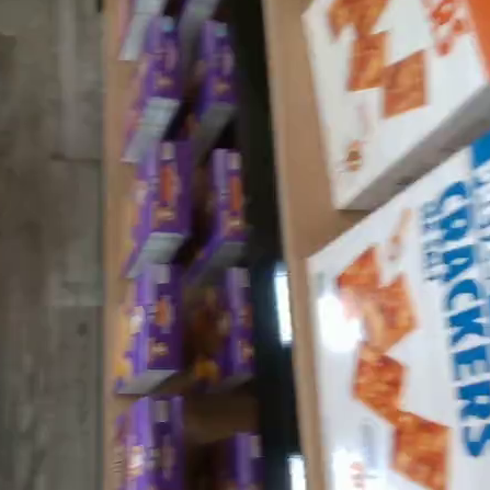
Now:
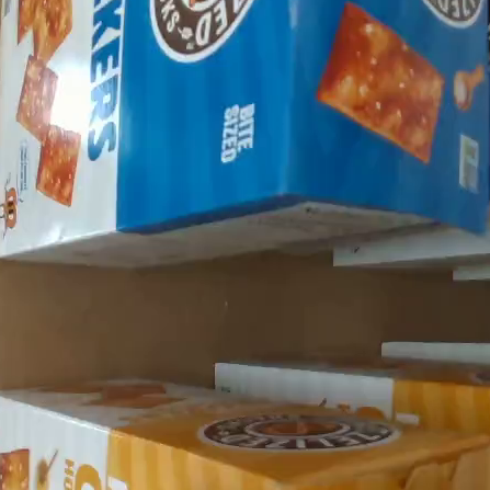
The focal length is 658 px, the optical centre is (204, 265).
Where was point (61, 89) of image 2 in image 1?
[416, 379]
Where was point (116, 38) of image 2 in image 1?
[486, 345]
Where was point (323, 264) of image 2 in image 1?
out of view
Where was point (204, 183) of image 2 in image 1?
out of view
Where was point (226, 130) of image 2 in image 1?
out of view
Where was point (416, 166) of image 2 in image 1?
out of view
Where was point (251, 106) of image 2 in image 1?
out of view
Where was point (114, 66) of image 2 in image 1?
[489, 370]
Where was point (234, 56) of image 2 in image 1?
out of view
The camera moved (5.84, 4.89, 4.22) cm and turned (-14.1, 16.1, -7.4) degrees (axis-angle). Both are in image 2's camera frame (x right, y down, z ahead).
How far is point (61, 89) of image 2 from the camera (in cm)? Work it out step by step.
Same point in image 1: (416, 379)
Lens distortion: small
Corrected for the turn = (416, 379) rotated by (14.1, -16.1, 7.4) degrees = (217, 227)
Shift in x = 217 - 61 = 156 px
Pixels from centre = 217 - 204 = 13 px
Depth = (focal length · move right - pixels from centre · move ahead) / shift = (658 · 5.84 - 13 · 4.22) / 156 = (3842.72 - 54.86) / 156 = 3787.86 / 156 = 24.3 cm
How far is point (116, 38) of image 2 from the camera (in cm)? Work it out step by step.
Same point in image 1: (486, 345)
Lens distortion: small
Corrected for the turn = (486, 345) rotated by (14.1, -16.1, 7.4) degrees = (284, 203)
Shift in x = 284 - 116 = 168 px
Pixels from centre = 284 - 204 = 80 px
Depth = (focal length · move right - pixels from centre · move ahead) / shift = (658 · 5.84 - 80 · 4.22) / 168 = (3842.72 - 337.6) / 168 = 3505.12 / 168 = 20.9 cm
